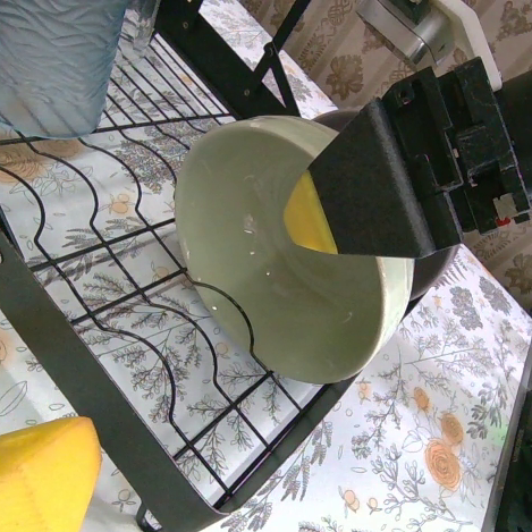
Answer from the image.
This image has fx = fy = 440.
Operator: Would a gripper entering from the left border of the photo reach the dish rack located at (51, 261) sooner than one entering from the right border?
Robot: yes
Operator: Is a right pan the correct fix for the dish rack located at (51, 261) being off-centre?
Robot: no
